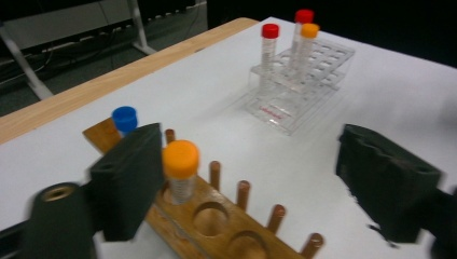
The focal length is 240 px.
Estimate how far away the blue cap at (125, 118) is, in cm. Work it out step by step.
Physical span ≈ 1.4 cm
Edge pixels: (114, 121), (136, 117)
Span in the image = sqrt((136 - 114)^2 + (121 - 117)^2) = 22 px
Depth = focal length * physical span / span in the image = 240 * 1.4 / 22 = 15.3 cm
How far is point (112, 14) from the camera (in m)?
1.575
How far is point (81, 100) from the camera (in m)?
0.401
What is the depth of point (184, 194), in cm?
15.0
